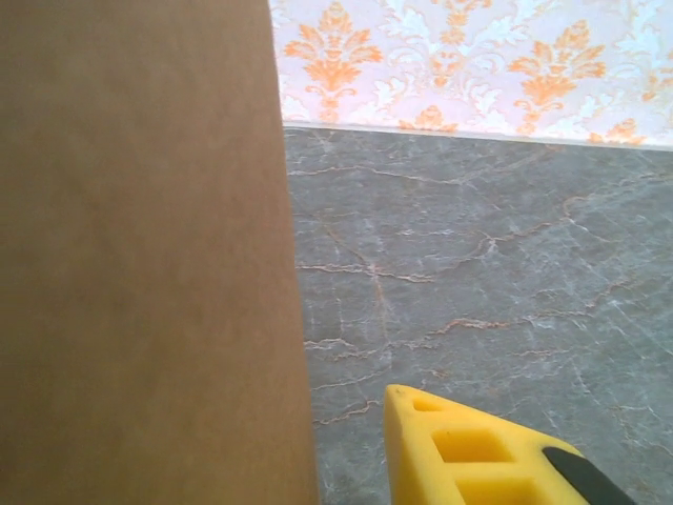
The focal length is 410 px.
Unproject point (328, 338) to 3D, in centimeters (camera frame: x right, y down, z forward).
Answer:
(-0.5, 4.0, 18.5)

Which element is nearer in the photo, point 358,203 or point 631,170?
point 358,203

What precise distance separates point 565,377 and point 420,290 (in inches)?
2.90

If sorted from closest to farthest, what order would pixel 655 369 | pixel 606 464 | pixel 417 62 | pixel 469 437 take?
pixel 469 437 < pixel 606 464 < pixel 655 369 < pixel 417 62

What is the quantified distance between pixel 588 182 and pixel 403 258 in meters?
0.137

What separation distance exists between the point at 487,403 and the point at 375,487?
0.058 meters

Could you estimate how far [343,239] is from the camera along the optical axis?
217mm

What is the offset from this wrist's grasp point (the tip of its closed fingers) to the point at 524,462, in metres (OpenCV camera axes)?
(0.027, -0.004, -0.034)

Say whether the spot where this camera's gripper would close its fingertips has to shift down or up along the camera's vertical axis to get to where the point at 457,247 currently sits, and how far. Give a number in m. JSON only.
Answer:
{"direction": "up", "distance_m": 0.036}

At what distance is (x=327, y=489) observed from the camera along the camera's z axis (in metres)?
0.151

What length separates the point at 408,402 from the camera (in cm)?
8.0

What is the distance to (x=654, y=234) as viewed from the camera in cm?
23.3

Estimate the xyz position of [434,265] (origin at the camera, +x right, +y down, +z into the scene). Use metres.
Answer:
(0.048, 0.009, 0.211)

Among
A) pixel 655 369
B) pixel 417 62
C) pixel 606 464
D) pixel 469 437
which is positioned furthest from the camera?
pixel 417 62

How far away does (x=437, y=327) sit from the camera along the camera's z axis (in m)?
0.191

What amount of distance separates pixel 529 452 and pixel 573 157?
0.257 metres

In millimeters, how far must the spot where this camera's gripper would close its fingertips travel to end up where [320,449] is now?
78

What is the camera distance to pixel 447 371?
0.588 ft

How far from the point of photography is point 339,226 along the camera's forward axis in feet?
0.729

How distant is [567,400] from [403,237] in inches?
4.17

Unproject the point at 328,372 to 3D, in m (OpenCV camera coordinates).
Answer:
(-0.005, 0.053, 0.176)

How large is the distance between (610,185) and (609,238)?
0.149 ft

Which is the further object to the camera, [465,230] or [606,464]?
[465,230]

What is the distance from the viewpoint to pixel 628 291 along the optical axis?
209 millimetres

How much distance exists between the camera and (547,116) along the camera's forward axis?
0.288m

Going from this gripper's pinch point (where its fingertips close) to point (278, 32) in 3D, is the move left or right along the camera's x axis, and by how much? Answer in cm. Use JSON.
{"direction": "left", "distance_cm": 3.8}

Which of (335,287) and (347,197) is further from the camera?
(347,197)
